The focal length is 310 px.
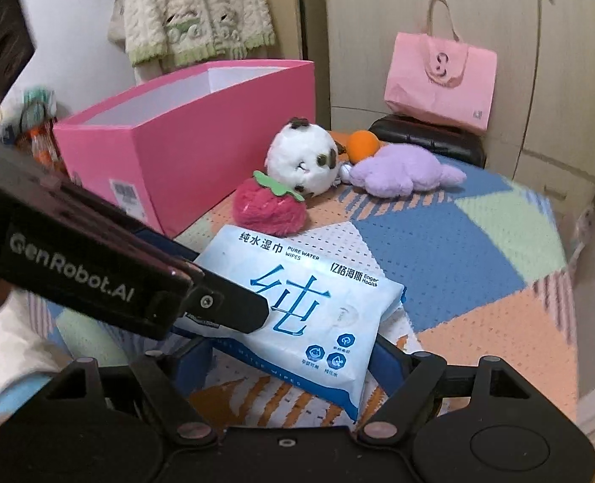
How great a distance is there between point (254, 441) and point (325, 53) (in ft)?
4.382

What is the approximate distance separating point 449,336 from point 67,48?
1.689m

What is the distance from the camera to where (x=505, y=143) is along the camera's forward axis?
85.8 centimetres

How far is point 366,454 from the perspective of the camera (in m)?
0.047

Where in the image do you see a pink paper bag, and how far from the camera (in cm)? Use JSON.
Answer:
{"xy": [439, 80], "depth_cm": 76.1}

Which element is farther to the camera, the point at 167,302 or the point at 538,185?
the point at 538,185

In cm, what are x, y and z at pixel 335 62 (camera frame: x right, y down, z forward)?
(13.8, -63.7, 99.0)

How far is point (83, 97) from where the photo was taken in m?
1.145

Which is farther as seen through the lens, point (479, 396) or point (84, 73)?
point (84, 73)

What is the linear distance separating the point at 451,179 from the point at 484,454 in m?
0.306

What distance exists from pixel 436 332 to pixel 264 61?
0.421m

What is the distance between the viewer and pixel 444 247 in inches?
9.66

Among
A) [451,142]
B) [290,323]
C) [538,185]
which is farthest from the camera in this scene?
[538,185]

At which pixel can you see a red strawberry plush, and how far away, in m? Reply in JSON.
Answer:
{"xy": [270, 208], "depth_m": 0.243}

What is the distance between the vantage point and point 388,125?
873 mm

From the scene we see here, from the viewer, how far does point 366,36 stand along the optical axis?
877 millimetres

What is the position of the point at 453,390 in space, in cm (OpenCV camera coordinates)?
(4.9, 4.5, 8.0)

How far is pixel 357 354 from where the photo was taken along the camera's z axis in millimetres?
121

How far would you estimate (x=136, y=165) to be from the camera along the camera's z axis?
0.217m

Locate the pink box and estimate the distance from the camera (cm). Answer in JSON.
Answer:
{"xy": [173, 161], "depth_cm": 24.2}
